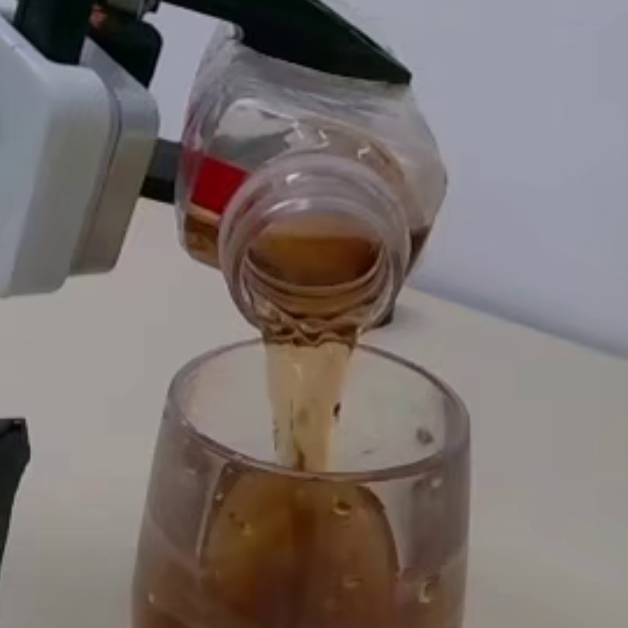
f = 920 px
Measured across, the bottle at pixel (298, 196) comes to 51 mm.
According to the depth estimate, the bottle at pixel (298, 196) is 163 mm from the camera.
